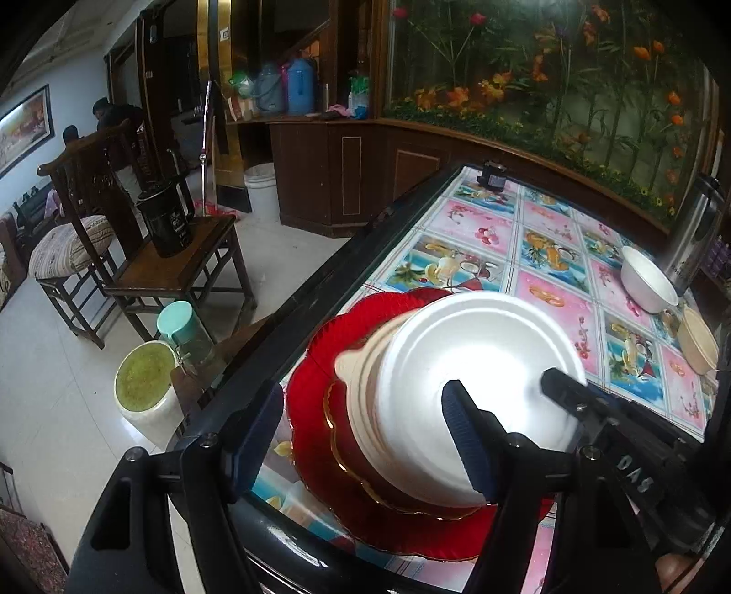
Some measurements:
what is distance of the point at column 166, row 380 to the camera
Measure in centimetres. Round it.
58 centimetres
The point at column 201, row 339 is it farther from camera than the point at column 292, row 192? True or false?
False
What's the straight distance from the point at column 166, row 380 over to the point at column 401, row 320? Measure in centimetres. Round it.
68 centimetres
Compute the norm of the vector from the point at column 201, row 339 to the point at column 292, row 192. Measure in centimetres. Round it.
142 centimetres
